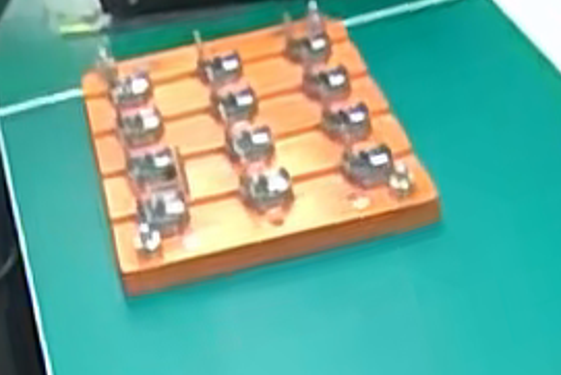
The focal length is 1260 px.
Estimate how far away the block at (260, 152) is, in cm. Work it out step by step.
Opposite edges: (102, 197), (402, 123)
Actual size ≈ 16.0 cm
Apparent size = √((402 − 102)² + (197 − 123)²) = 309 px
Distance from the camera = focal length × actual size ÷ apparent size = 1260 × 16.0 ÷ 309 = 65.2 cm
